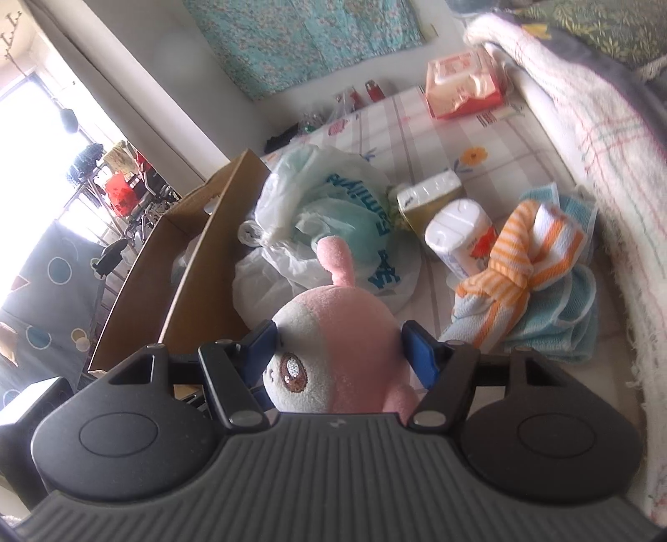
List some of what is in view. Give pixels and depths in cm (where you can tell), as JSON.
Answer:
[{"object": "window", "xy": [25, 125]}, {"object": "plastic bag", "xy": [359, 209], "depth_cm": 29.8}]

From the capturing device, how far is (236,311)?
356 mm

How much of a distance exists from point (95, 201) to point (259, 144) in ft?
6.54

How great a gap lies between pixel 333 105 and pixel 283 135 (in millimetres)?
426

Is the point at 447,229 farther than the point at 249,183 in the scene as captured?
No

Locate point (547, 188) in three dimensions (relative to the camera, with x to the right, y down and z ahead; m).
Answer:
(0.181, -0.060, 0.227)

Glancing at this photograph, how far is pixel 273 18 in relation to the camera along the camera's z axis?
63.25 inches

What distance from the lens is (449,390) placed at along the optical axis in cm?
6.7

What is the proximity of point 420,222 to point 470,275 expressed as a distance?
62mm

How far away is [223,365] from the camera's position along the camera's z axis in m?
0.08

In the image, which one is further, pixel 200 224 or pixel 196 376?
pixel 200 224

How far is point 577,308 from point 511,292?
5.2 centimetres

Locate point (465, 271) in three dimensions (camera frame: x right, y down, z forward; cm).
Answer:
(9.1, 1.0, 21.7)

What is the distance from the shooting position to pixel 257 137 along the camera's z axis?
2139 mm

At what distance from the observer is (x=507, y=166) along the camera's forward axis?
1.019 feet

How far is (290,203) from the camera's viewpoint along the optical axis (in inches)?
12.52

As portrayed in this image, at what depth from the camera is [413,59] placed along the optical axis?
1.68 metres

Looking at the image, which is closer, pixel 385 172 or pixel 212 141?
pixel 385 172
